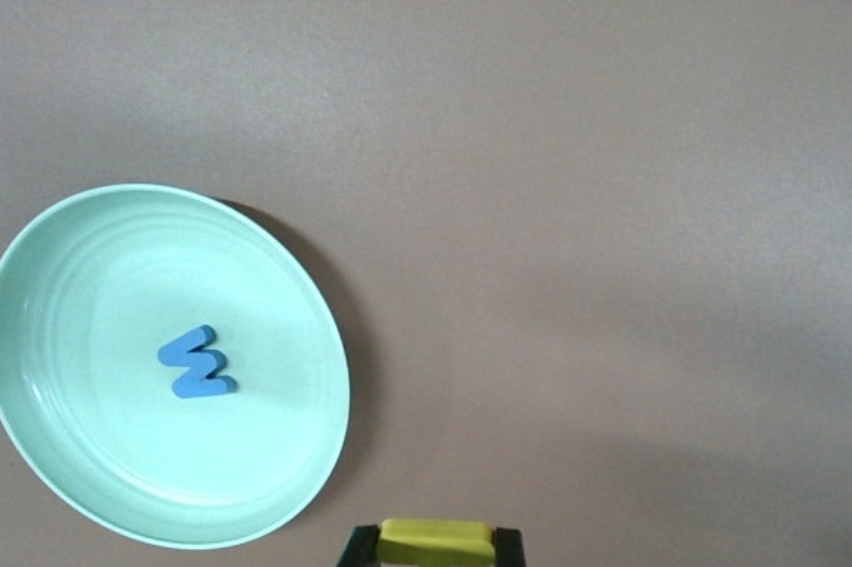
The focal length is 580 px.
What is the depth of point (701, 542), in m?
0.340
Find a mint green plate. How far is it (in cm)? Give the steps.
Location: (122, 267)
Edges: (171, 188), (171, 545)
Size in the image = 545 - 188 = 357 px
True size ≈ 19.7 cm
Depth = focal length · true size / size in the image = 580 · 19.7 / 357 = 32.0 cm
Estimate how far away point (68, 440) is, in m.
0.339
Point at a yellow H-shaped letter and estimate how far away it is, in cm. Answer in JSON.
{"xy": [439, 547], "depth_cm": 14.2}
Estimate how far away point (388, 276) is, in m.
0.313
